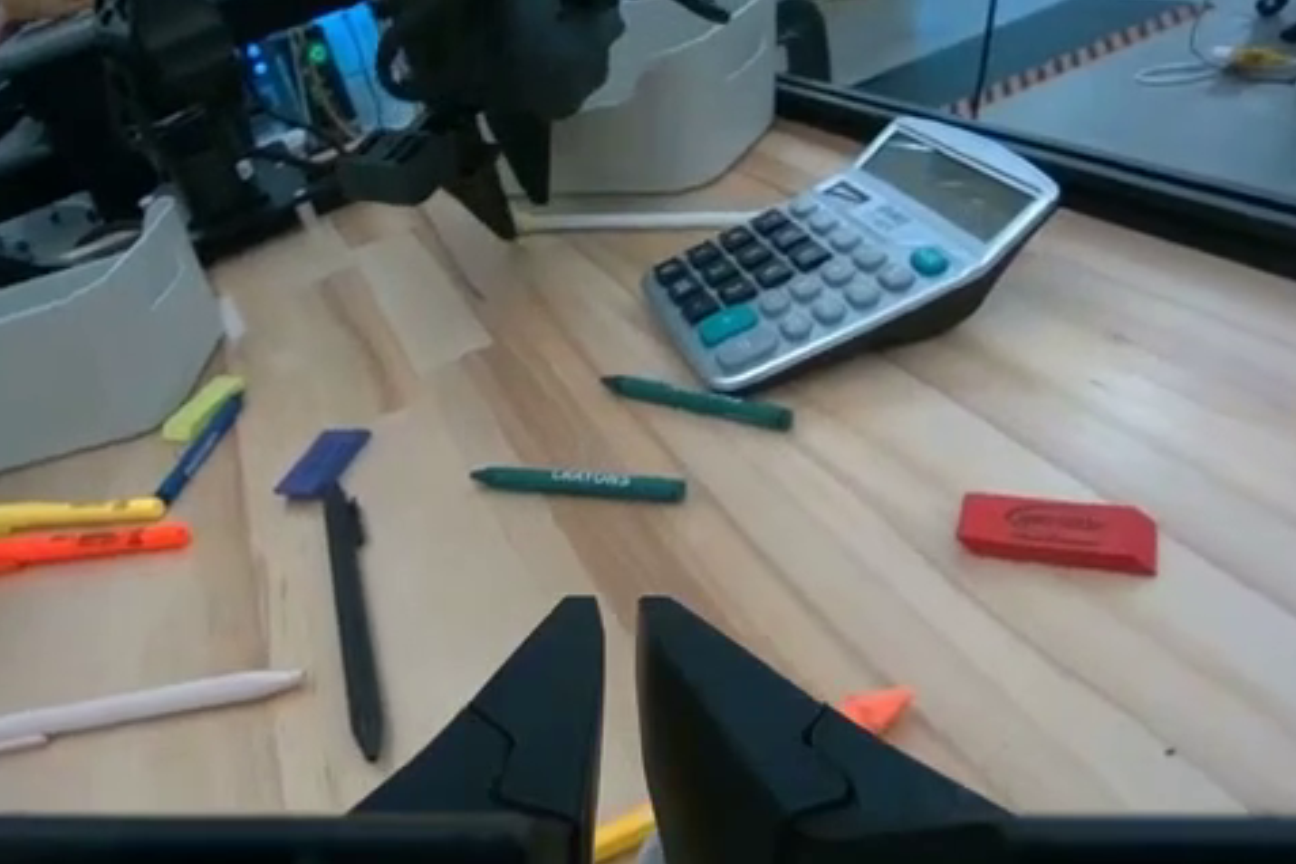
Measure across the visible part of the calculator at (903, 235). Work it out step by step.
True span ≈ 15.0 cm
Endpoints: (692, 364), (1026, 162)
Span in pixels = √((1026 − 692)² + (364 − 162)²) = 390 px
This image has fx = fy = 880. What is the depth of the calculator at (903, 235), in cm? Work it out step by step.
Distance = focal length × true span / span in pixels = 880 × 15.0 / 390 = 33.8 cm
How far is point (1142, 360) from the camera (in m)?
0.304
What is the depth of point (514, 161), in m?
0.521
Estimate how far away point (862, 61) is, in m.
3.297
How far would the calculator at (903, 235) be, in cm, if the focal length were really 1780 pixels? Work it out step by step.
Distance = focal length × true span / span in pixels = 1780 × 15.0 / 390 = 68.5 cm
